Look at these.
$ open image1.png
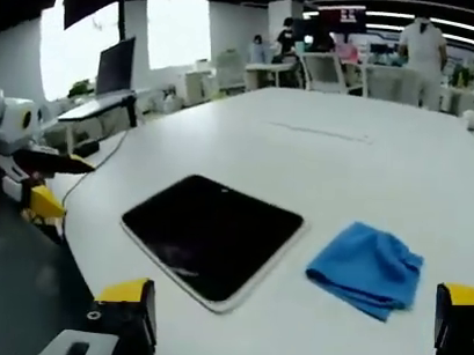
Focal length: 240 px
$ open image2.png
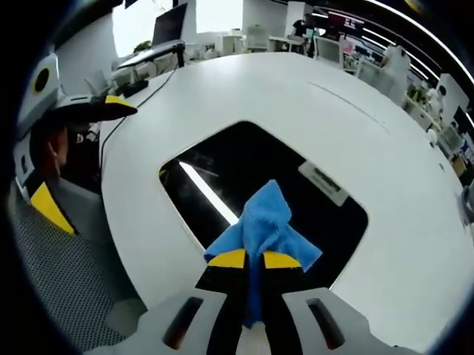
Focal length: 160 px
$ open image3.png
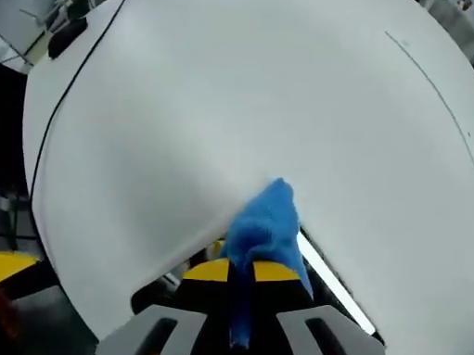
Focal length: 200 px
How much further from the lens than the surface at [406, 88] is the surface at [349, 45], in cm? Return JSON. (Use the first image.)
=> {"result_cm": 85.1}
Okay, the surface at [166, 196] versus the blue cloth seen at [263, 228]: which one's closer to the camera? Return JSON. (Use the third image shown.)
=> {"result": "blue cloth seen at [263, 228]"}
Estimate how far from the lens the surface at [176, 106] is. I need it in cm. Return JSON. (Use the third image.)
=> {"result_cm": 15.7}
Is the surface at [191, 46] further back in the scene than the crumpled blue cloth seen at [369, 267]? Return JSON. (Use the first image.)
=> {"result": true}
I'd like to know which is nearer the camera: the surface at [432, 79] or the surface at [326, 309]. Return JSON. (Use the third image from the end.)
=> {"result": "surface at [326, 309]"}
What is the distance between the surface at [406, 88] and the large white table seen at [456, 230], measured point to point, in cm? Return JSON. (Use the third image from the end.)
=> {"result_cm": 187.5}
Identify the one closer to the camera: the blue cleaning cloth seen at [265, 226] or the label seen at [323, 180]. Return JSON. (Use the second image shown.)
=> {"result": "blue cleaning cloth"}
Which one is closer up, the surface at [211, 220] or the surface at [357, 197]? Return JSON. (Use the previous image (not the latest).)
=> {"result": "surface at [211, 220]"}
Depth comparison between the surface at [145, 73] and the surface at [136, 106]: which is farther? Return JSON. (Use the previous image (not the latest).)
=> {"result": "surface at [145, 73]"}
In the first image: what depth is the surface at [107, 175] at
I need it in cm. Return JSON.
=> {"result_cm": 49.8}
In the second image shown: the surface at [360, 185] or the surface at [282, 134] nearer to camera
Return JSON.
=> {"result": "surface at [360, 185]"}
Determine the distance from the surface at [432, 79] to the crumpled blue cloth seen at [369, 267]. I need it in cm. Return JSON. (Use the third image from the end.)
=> {"result_cm": 246.1}
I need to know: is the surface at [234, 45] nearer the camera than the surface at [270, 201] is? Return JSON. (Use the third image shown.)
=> {"result": false}
